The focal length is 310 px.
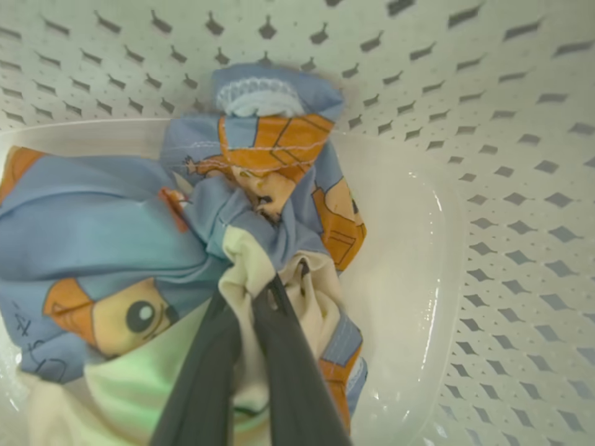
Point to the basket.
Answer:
(514, 186)

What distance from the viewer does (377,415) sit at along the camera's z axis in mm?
165

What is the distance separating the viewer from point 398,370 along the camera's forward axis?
0.536 feet

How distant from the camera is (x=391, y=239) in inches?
6.08

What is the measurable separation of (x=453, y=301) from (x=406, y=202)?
0.050 meters

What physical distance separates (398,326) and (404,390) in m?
0.034

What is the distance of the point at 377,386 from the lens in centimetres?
16.6

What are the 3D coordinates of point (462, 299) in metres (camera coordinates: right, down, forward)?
(0.074, 0.035, 0.146)

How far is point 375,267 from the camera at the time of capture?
15.8 centimetres

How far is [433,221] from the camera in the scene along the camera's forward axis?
5.68 inches

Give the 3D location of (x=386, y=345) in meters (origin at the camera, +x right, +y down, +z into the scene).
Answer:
(0.045, 0.064, 0.163)

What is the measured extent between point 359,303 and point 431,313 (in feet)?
0.110

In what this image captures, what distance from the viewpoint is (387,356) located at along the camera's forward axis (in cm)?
16.4

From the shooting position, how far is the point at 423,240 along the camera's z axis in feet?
0.491

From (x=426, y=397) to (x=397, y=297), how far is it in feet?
0.176
